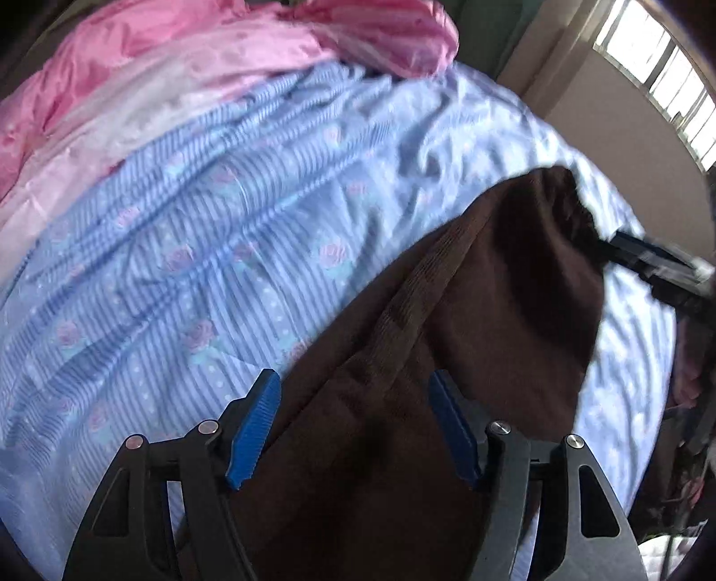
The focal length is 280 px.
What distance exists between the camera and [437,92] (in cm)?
31.3

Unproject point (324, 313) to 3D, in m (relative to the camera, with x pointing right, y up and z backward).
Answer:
(-0.019, -0.006, -0.170)

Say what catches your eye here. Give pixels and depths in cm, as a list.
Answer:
- bedspread [223,223]: 16.4 cm

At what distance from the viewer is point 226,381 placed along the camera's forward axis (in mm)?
141

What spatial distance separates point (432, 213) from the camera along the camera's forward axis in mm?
223

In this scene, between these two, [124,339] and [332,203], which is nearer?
[124,339]

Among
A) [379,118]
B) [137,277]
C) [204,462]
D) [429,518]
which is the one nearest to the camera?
[204,462]

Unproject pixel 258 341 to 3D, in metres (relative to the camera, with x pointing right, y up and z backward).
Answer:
(-0.056, -0.022, -0.153)

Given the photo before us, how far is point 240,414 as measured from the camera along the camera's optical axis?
3.18 inches

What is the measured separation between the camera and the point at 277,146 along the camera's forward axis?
0.184 meters

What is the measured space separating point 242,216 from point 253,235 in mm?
16

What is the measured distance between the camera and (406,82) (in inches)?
12.05

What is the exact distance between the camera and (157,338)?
141 millimetres

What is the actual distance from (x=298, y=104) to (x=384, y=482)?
0.355 metres

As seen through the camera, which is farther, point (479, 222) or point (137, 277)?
point (479, 222)

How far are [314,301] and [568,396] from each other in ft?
0.678

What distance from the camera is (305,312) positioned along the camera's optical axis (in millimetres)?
167

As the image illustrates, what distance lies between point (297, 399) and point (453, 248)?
0.443 feet
